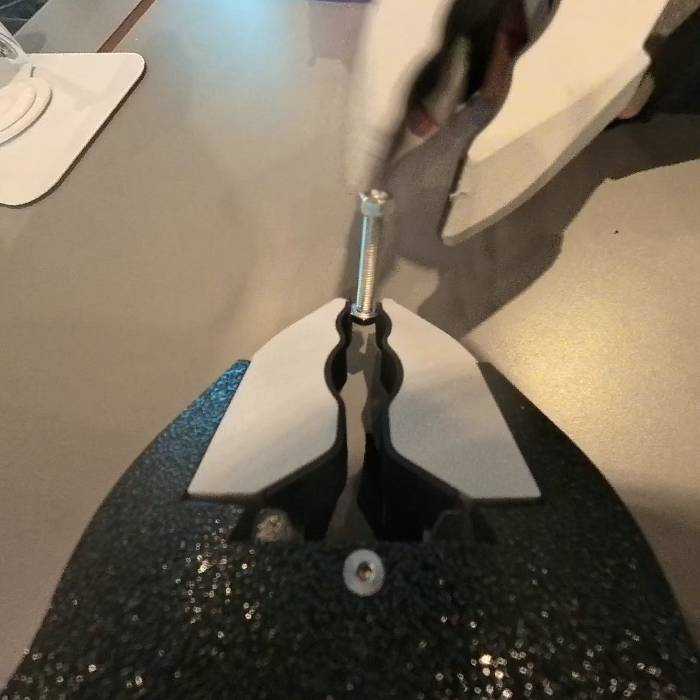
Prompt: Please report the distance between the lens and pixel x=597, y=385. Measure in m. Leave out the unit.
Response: 0.134

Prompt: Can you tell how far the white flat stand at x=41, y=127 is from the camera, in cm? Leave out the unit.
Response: 28.8

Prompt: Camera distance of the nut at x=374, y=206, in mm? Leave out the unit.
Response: 98

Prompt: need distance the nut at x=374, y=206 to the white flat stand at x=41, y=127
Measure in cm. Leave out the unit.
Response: 35.5

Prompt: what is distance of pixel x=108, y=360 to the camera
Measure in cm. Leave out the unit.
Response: 19.4

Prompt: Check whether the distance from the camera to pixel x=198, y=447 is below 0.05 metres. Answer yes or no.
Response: no

